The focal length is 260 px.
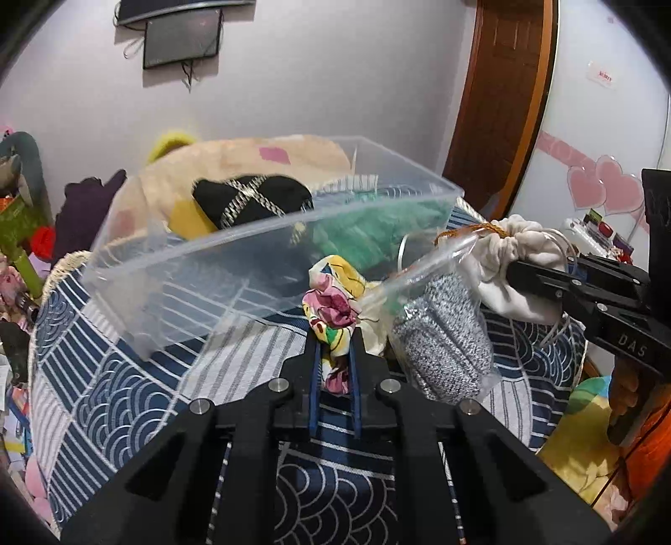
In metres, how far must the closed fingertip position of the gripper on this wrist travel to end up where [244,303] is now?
0.060

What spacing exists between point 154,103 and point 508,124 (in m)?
2.253

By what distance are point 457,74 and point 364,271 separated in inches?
94.42

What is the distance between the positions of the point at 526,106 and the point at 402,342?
79.74 inches

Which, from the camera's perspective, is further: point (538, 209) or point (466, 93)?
point (466, 93)

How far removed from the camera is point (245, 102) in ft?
3.721

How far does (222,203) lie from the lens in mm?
164

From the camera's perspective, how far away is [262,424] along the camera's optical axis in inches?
2.36

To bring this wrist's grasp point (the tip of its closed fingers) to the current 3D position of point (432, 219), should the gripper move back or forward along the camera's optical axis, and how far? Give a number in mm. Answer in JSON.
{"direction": "forward", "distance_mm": 46}

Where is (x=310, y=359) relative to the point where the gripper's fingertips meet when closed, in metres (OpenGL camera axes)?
(-0.009, 0.000, 0.035)

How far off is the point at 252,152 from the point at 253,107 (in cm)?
82.5

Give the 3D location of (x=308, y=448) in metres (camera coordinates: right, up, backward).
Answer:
(-0.014, -0.091, -0.109)

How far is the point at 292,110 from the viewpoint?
1295mm

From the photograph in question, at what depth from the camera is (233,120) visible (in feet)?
3.835

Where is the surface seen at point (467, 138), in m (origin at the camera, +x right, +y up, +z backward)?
(1.101, 1.110, -1.753)

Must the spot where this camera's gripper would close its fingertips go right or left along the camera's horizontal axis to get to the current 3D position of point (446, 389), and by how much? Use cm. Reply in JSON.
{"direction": "right", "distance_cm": 5.3}

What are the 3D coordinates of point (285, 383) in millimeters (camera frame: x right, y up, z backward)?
(-17, -37, -78)

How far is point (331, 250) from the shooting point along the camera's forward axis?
0.493ft

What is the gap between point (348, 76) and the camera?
128.0 cm

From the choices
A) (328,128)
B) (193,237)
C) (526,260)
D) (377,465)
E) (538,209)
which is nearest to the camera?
(377,465)

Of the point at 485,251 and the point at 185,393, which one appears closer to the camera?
the point at 185,393

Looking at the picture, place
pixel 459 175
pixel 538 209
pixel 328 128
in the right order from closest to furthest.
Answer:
pixel 538 209 < pixel 328 128 < pixel 459 175

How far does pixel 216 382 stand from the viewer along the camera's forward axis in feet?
0.427

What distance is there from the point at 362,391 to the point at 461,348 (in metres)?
0.061

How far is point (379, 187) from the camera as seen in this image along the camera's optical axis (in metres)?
0.272

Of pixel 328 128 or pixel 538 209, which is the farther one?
pixel 328 128

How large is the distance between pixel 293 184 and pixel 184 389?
17.1 centimetres
